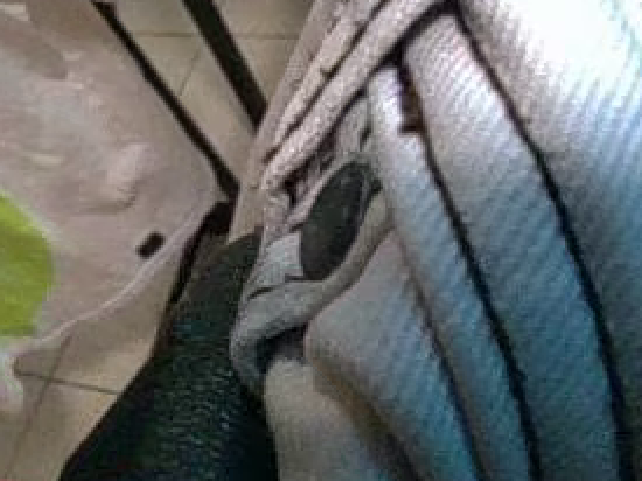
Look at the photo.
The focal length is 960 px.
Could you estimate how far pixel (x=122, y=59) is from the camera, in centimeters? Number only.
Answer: 78.0
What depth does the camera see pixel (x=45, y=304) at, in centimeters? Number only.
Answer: 87.6
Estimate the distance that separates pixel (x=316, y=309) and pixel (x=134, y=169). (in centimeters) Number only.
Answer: 80.6
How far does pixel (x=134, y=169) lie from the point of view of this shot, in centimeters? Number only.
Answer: 85.1
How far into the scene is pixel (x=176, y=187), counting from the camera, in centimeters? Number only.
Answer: 90.7
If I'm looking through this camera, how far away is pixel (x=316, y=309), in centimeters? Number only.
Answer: 6.5
